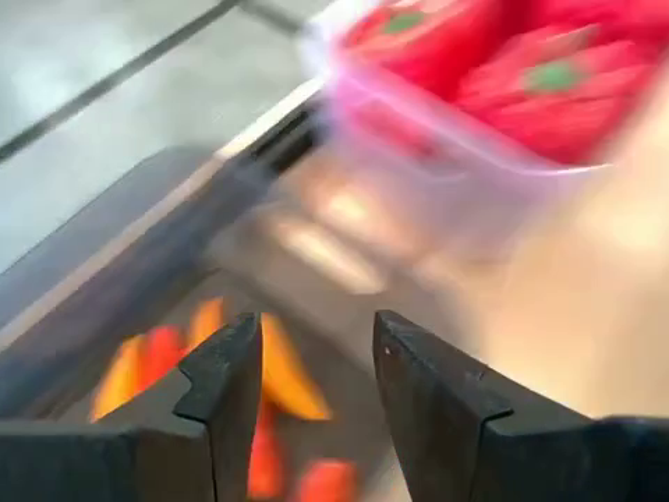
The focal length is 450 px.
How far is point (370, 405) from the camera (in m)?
0.196
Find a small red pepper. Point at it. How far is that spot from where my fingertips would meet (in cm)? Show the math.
Where the fingertips would meet: at (323, 333), depth ≈ 11.0 cm
Small red pepper: at (552, 91), depth ≈ 17.7 cm
Ahead = object depth − fingertip depth = 17.7 − 11.0 = 6.7 cm
Right of the fingertips ≈ 9.7 cm
Down from the fingertips ≈ -8.4 cm
Distance = √(ahead² + right² + down²) = √(6.7² + 9.7² + (-8.4)²) = 14.5 cm
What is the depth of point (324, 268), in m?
0.232
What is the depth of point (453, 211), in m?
0.218
